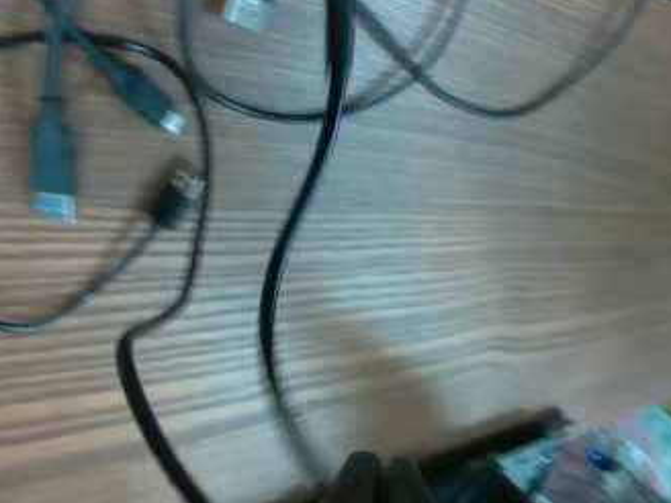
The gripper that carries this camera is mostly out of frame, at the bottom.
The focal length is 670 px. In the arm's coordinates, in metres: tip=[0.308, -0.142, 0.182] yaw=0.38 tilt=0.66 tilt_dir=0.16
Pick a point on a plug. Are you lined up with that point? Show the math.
Plug: at (246, 11)
Where the gripper would land if lowered straight down: (40, 88)
Offset right in the picture ≈ 0.079 m
Offset up in the picture ≈ 0.015 m
Picture right, in the arm's axes = (cos(yaw), sin(yaw)) = (cos(0.38), sin(0.38)) = (0.929, 0.371)
Picture up, in the arm's axes = (-sin(yaw), cos(yaw)) = (-0.371, 0.929)
Move = offset right · picture right + offset up · picture up = 0.079 · (0.929, 0.371) + 0.015 · (-0.371, 0.929) = (0.068, 0.043) m
Goal = tip + move = (0.308, -0.142) + (0.068, 0.043) = (0.376, -0.099) m
Length of the move = √(0.068² + 0.043²) = 0.080 m
Lined up (within 0.02 m)? 0.080 ≥ 0.02, so no
